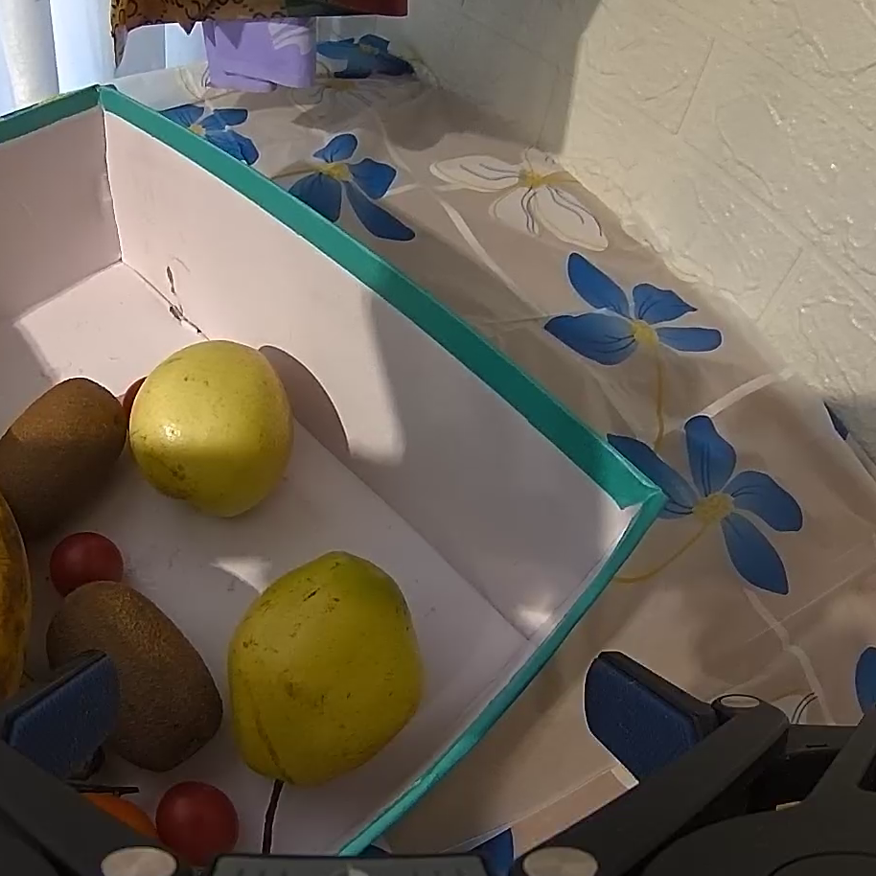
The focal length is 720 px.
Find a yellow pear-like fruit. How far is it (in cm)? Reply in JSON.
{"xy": [322, 652], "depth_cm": 19.8}
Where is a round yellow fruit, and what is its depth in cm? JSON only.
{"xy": [210, 423], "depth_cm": 24.2}
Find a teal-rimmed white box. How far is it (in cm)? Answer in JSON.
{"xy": [72, 237], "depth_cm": 32.4}
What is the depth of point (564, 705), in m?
0.25
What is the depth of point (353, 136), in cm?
44.0
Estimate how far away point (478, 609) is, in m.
0.27
